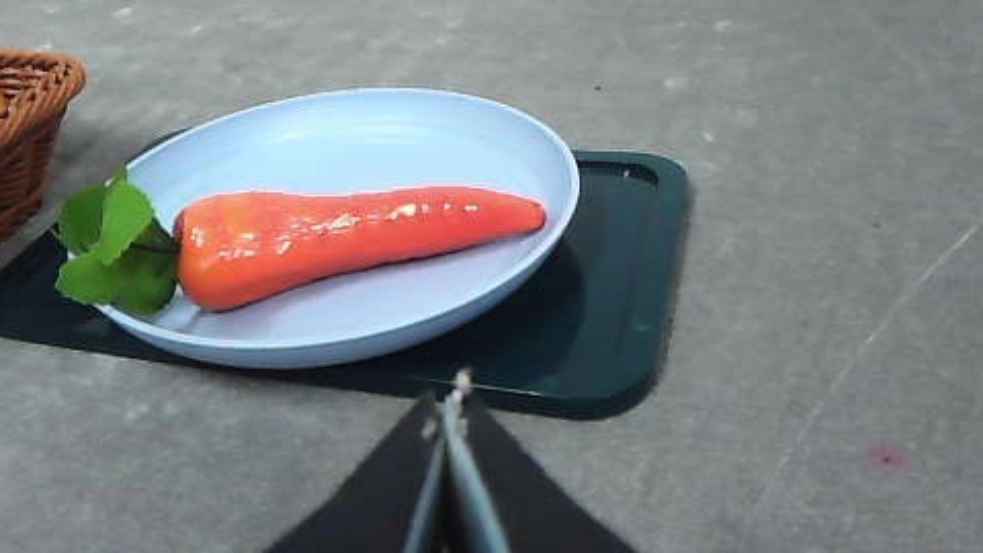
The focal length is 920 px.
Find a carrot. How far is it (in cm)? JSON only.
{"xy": [250, 242], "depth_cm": 32.8}
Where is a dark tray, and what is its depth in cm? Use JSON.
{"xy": [574, 345], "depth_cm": 31.8}
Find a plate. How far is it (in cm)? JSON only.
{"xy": [363, 138], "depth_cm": 43.6}
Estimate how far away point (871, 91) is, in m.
0.460
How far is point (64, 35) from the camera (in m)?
0.641
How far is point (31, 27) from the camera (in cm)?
66.0
